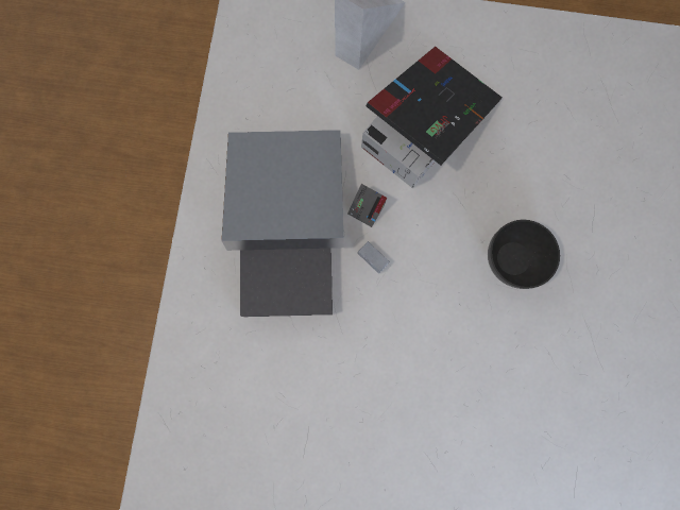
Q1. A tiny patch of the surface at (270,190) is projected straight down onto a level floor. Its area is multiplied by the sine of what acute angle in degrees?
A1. 78

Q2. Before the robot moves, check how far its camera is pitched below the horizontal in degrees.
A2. 81

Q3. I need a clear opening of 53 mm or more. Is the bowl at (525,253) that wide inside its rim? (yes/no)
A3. yes

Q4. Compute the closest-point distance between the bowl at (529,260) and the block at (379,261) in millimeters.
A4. 146

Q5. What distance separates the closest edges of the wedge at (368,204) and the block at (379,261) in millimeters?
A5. 27

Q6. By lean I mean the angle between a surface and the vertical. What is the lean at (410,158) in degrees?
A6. 90

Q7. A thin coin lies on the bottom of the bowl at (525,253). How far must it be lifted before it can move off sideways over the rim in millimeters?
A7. 49

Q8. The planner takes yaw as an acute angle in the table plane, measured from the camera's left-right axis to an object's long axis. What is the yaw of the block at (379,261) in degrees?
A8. 44

